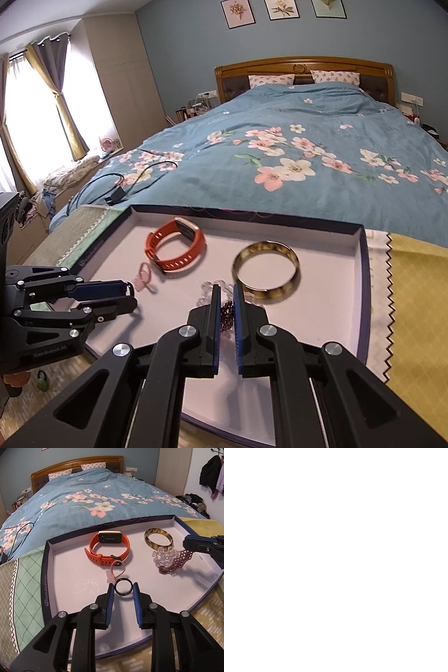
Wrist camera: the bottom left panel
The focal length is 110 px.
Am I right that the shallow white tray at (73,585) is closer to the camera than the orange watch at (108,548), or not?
Yes.
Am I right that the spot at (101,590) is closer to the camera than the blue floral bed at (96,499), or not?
Yes.
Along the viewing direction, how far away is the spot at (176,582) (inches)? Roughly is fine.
Around 6in.
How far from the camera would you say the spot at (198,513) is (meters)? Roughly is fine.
Its depth is about 0.53m.
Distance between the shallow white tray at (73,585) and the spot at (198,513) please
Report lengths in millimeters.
About 887mm, straight-line.
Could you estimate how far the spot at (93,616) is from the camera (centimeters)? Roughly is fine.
I'd estimate 7cm.
